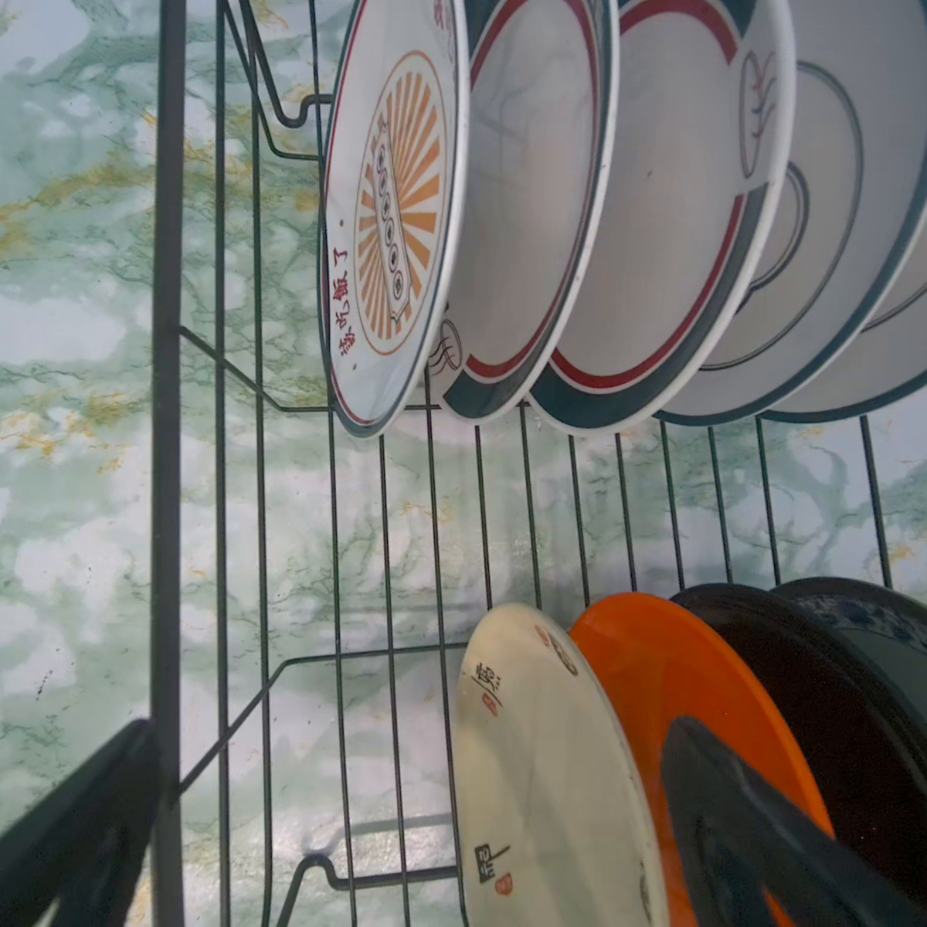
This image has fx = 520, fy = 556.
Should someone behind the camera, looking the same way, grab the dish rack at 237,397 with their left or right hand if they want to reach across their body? right
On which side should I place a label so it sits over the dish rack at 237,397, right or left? left
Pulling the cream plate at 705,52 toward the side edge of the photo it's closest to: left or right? right
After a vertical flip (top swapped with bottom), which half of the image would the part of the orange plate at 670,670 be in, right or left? right
